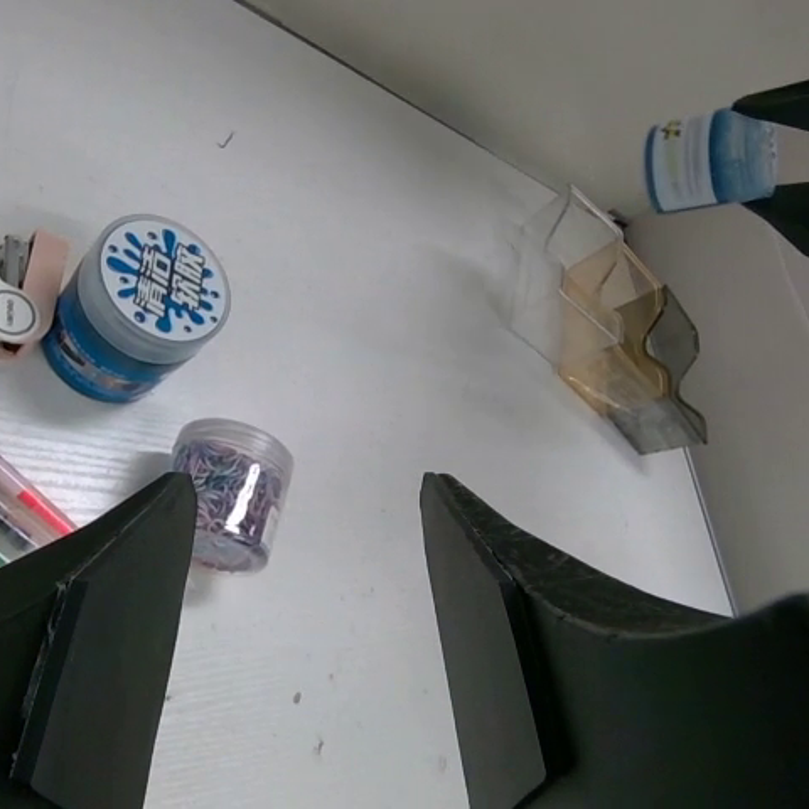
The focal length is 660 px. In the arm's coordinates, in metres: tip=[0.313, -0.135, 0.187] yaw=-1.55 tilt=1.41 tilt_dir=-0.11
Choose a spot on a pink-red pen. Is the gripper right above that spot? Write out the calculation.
Pink-red pen: at (29, 504)
Spot straight below the gripper: (57, 610)
Gap right in the image ≈ -0.020 m
Gap up in the image ≈ 0.039 m
Image right, in the arm's axes = (cos(yaw), sin(yaw)) = (cos(-1.55), sin(-1.55)) = (0.021, -1.000)
Image up, in the arm's axes = (-sin(yaw), cos(yaw)) = (1.000, 0.021)
Move = gap right × image right + gap up × image up = -0.020 × (0.021, -1.000) + 0.039 × (1.000, 0.021) = (0.039, 0.021) m
Goal = tip + move = (0.313, -0.135) + (0.039, 0.021) = (0.352, -0.114) m
Distance to move = √(0.039² + 0.021²) = 0.044 m
Lined up (within 0.02 m)? 0.044 ≥ 0.02, so no
